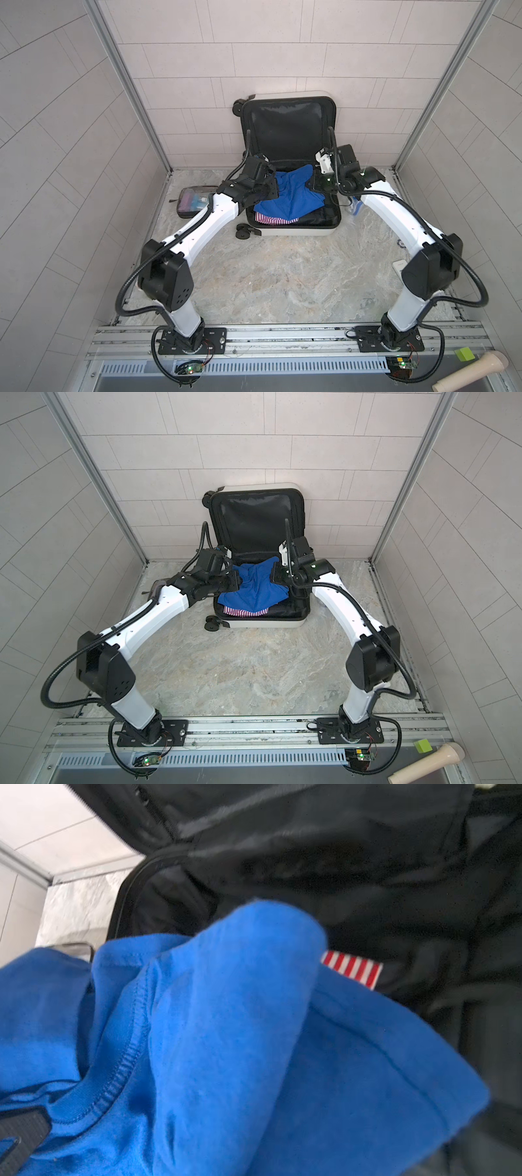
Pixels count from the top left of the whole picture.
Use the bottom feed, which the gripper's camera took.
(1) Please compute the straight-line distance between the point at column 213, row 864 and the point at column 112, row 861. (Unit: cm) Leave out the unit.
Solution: 36.6
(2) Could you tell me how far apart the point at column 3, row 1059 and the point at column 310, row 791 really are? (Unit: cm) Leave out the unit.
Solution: 28.7
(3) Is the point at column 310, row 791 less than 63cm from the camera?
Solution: yes
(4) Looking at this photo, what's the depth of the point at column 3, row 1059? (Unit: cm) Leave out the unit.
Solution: 11.6
